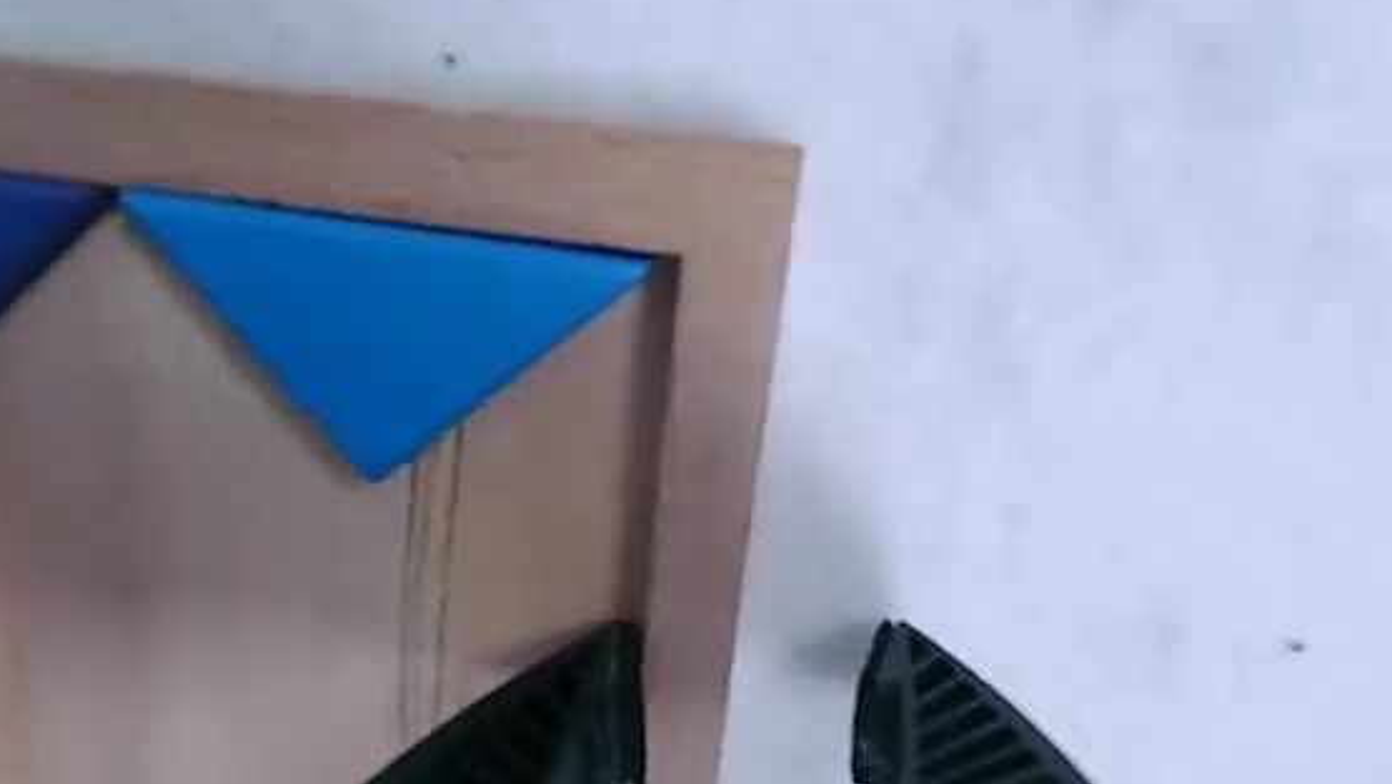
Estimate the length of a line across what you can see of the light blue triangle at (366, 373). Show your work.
Physical size ~ 2.4 cm
Endpoints: (354, 465), (387, 224)
Apparent size = sqrt((387 - 354)**2 + (465 - 224)**2) = 243 px
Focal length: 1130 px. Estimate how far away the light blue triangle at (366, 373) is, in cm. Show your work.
Distance = focal length * physical size / apparent size = 1130 * 2.4 / 243 = 11.2 cm
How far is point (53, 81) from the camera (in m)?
0.098
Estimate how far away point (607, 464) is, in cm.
11.4
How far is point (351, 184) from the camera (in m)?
0.099
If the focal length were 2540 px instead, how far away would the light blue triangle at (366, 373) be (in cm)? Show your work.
Distance = focal length * physical size / apparent size = 2540 * 2.4 / 243 = 25.1 cm
